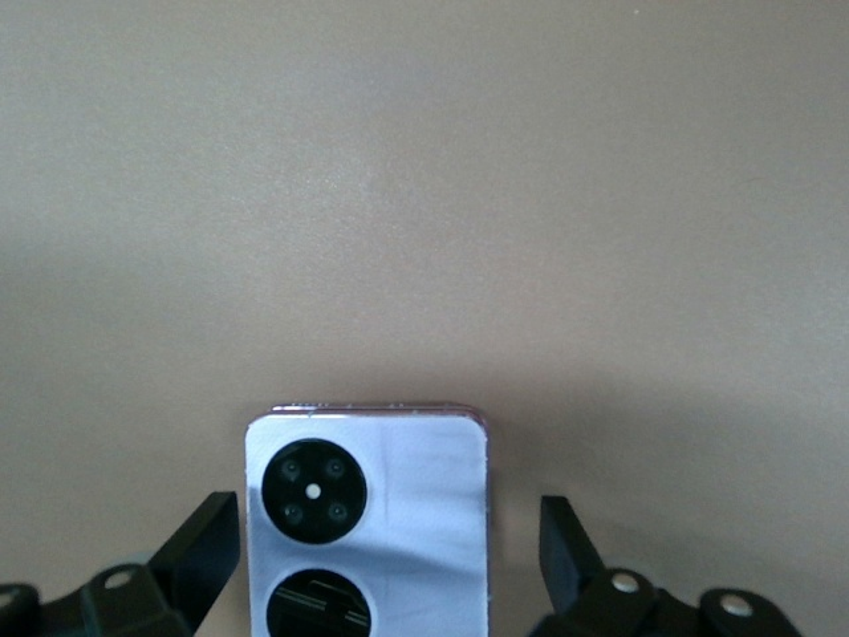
Input: Lateral offset, tool tip to the phone at (x=369, y=511)? Reply in plain English.
Output: 0.7cm to the left, more or less.
